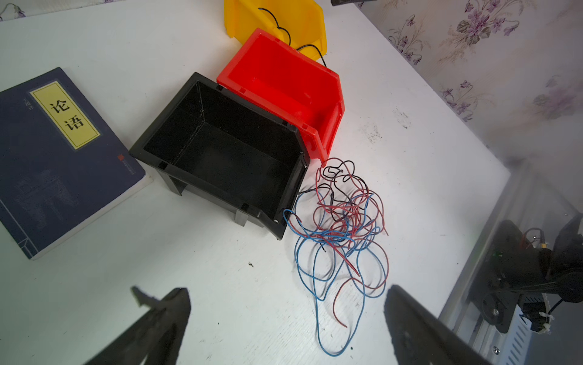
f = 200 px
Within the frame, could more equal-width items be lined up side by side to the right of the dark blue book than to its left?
yes

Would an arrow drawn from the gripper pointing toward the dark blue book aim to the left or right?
left

